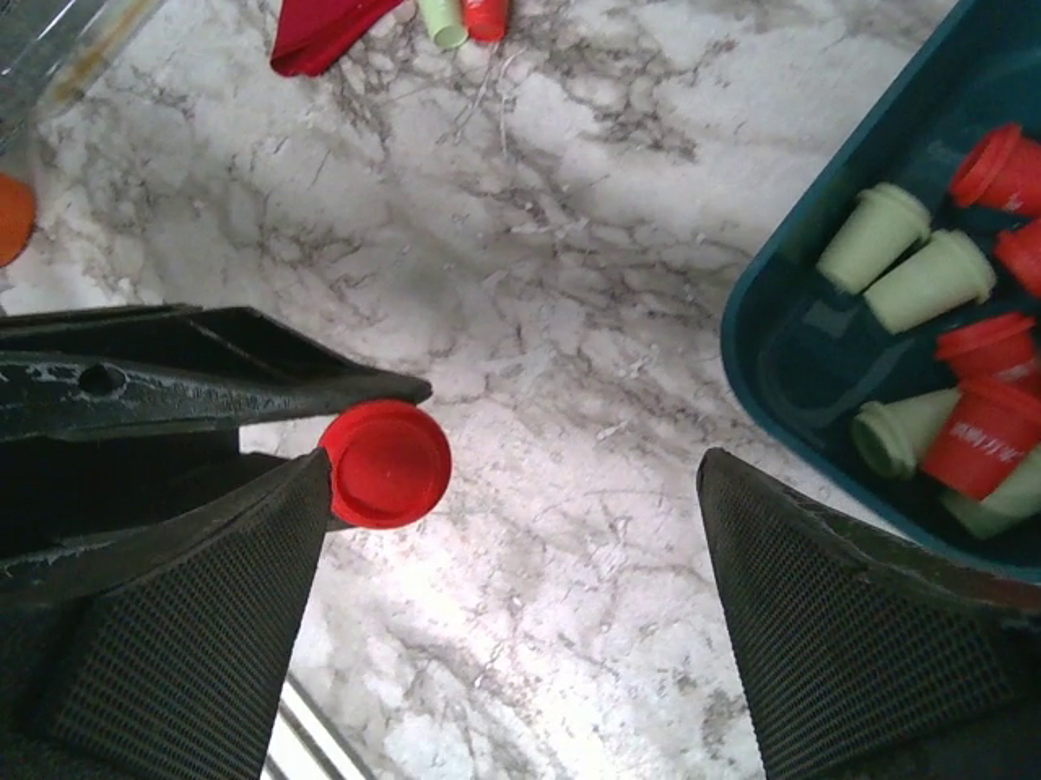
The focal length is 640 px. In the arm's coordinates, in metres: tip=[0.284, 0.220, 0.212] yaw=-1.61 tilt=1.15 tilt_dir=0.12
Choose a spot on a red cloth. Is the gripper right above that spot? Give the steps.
Red cloth: pixel (319, 31)
Spot straight below the gripper: (640, 515)
Offset right in the image ≈ -0.207 m
Offset up in the image ≈ 0.342 m
Image right, in the arm's axes = (cos(yaw), sin(yaw)) = (cos(-1.61), sin(-1.61)) = (-0.039, -0.999)
Image up, in the arm's axes = (-sin(yaw), cos(yaw)) = (0.999, -0.039)
Move = offset right · image right + offset up · image up = -0.207 · (-0.039, -0.999) + 0.342 · (0.999, -0.039) = (0.350, 0.193) m
New position = tip + move = (0.284, 0.220) + (0.350, 0.193) = (0.634, 0.413) m
Distance to move = √(0.350² + 0.193²) = 0.400 m
Lined up (within 0.02 m)? 0.400 ≥ 0.02, so no
